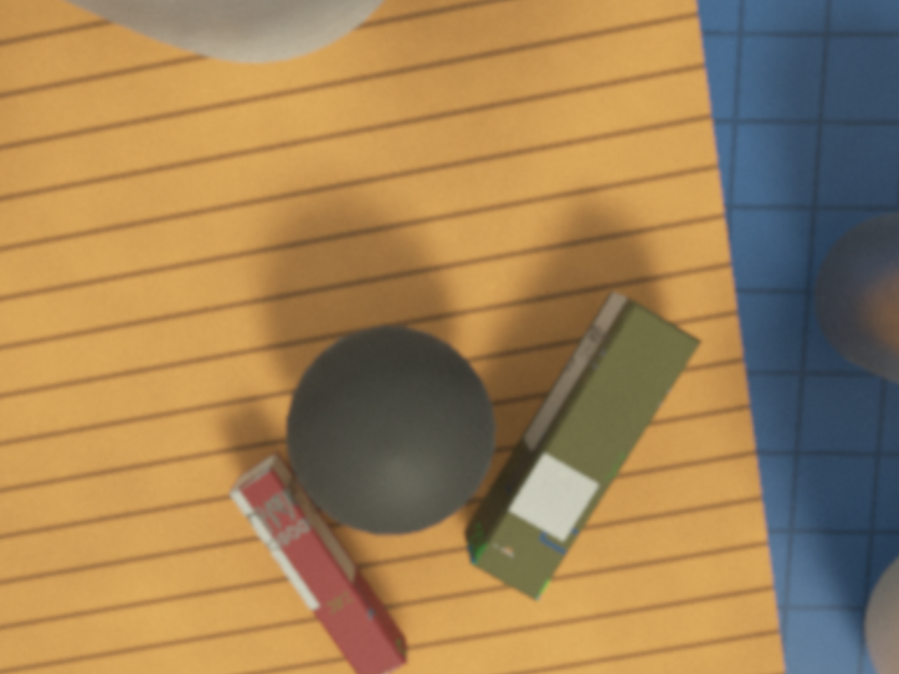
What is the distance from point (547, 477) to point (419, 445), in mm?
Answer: 34
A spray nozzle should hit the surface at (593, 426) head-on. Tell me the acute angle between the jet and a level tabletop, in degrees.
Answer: 90
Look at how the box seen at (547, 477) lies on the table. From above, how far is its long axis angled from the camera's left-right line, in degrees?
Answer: 59
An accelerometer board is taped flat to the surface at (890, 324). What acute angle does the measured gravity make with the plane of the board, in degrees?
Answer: 0
